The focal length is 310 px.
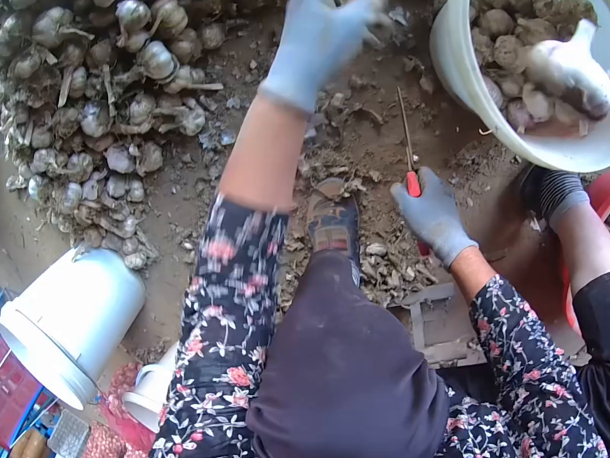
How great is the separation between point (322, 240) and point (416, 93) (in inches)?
11.48

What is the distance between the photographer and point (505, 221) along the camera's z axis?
0.488 m

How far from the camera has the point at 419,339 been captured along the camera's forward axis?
57.3 cm

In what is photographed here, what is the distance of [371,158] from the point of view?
0.493m

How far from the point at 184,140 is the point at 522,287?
2.463 feet

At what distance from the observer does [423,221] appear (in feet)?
1.147

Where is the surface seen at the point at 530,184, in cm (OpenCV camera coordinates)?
(37.5, -8.4, 41.0)

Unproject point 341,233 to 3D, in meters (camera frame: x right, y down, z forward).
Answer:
(0.060, 0.007, 0.502)

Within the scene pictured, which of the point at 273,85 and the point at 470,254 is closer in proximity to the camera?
the point at 273,85

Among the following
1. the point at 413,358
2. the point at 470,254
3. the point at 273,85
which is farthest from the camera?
the point at 470,254

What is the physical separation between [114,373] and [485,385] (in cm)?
127.1

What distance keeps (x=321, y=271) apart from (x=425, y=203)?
0.152 m

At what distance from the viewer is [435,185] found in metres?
0.360

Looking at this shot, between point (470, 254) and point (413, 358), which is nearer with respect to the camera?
point (413, 358)

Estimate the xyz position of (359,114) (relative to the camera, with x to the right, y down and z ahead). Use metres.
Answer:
(0.083, -0.182, 0.458)

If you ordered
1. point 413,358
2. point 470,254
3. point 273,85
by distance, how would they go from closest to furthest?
point 413,358 → point 273,85 → point 470,254

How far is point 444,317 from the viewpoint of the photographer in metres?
0.633

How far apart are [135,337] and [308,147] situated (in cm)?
95.5

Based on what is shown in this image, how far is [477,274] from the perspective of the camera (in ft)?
1.015

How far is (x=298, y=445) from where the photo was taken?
0.427 ft

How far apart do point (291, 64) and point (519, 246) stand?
21.58 inches

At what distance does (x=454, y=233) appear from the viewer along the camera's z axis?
1.085 feet
